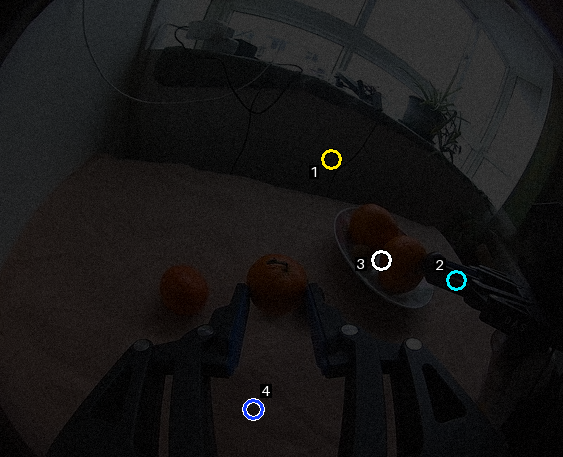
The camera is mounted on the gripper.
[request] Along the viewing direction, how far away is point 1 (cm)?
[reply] 47.8 centimeters.
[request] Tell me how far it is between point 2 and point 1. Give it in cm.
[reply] 41.1 centimeters.
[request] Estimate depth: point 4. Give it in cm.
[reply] 11.7 centimeters.
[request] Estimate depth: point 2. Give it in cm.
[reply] 12.8 centimeters.
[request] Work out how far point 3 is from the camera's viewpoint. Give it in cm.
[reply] 23.9 centimeters.
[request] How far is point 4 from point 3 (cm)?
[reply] 21.0 centimeters.
